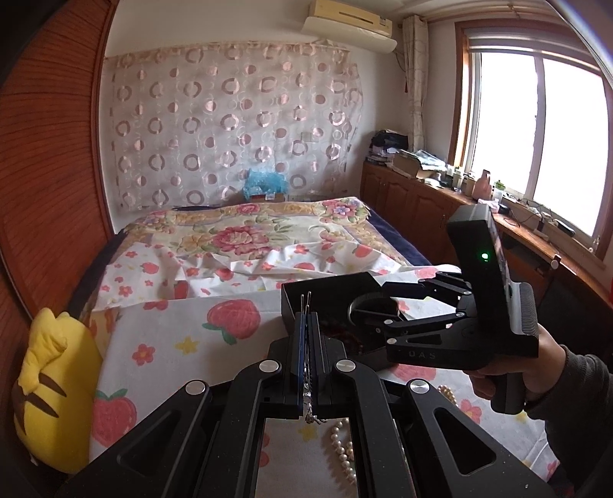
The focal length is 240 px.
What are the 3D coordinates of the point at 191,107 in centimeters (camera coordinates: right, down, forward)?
(-92.0, -123.3, 143.0)

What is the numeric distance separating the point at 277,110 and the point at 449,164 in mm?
1539

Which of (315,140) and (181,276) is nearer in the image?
(181,276)

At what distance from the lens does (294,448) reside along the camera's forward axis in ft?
0.568

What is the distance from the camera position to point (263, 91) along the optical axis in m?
1.558

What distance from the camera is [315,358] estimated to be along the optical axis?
8.7 centimetres

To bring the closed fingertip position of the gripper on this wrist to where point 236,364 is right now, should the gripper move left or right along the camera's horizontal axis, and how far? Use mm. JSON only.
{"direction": "left", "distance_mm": 82}

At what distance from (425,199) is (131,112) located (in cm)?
244.4

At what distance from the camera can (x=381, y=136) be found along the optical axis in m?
1.918

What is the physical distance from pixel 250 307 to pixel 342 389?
28.0 cm

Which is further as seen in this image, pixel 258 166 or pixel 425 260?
pixel 258 166

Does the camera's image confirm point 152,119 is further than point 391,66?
No

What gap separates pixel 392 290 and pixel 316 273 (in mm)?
568

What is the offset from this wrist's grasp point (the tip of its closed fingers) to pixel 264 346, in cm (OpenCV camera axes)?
(-5.1, 7.3, 14.8)

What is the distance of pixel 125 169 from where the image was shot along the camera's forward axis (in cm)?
146.9

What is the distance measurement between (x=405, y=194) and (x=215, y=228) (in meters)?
1.435

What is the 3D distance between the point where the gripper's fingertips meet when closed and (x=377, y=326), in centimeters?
9.5

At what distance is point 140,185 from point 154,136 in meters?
0.445

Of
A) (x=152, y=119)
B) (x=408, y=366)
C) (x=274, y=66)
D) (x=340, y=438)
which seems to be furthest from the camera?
(x=274, y=66)

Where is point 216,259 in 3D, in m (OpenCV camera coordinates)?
(-0.351, -0.005, 0.880)

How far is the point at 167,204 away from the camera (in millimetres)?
1783

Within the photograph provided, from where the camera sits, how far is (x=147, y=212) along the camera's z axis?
1.738 m

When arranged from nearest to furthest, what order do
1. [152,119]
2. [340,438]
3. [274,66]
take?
[340,438], [152,119], [274,66]

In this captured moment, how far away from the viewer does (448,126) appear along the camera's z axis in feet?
4.990

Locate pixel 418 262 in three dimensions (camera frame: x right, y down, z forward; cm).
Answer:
(52.7, 0.7, 102.2)

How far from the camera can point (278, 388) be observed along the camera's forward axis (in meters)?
0.072

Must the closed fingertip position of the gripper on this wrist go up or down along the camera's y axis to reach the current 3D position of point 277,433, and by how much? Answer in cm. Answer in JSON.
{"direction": "down", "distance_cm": 13.5}
